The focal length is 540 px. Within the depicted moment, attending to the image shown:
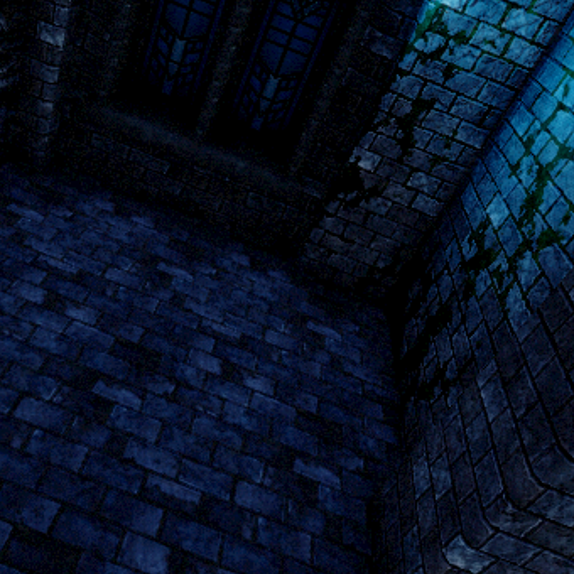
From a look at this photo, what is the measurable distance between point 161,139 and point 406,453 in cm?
350

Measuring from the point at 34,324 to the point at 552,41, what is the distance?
14.9 ft

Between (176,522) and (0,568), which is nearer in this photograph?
(0,568)

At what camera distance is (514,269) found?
12.7ft

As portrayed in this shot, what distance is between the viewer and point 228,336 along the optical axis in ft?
15.3

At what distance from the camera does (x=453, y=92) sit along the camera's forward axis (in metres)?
4.49

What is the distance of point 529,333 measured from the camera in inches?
117

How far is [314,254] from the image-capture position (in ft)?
18.3

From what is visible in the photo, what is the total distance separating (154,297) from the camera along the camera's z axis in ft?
15.2

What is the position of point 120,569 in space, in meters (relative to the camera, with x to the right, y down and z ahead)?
(-0.91, 1.49, 3.04)

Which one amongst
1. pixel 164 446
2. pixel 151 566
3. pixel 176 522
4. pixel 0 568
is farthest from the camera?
pixel 164 446

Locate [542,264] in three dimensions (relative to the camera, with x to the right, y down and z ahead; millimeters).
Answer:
(1577, -173, 3592)

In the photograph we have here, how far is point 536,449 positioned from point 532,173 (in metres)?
2.21

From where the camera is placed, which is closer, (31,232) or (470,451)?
(470,451)

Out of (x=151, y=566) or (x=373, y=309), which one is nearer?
(x=151, y=566)

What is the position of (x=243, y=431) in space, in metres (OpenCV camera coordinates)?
(-0.33, 1.00, 4.03)

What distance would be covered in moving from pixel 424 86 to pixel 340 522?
3.36m

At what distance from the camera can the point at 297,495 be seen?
12.6ft

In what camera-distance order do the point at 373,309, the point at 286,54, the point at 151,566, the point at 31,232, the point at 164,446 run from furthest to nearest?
the point at 373,309 → the point at 286,54 → the point at 31,232 → the point at 164,446 → the point at 151,566

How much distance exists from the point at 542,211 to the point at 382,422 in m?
2.05

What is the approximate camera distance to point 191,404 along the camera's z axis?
158 inches

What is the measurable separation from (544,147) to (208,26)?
3.12m

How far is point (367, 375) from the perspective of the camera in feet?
16.4
